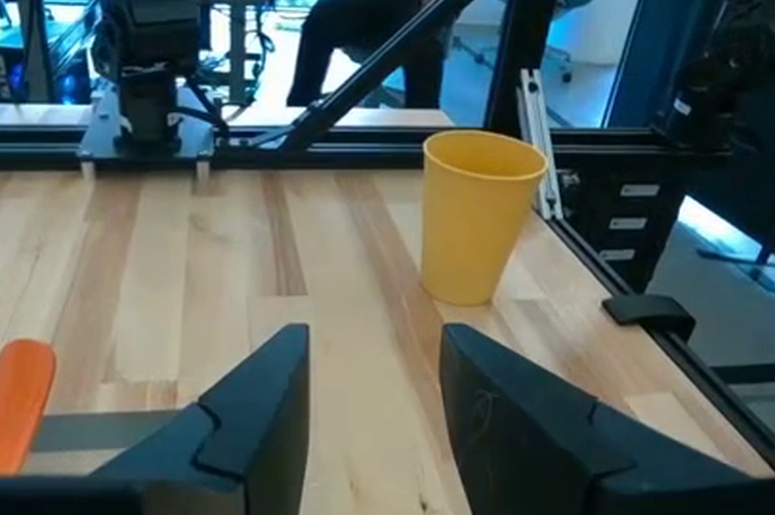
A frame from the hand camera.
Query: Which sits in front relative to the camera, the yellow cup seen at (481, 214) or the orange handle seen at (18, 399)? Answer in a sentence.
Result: I'd say the orange handle.
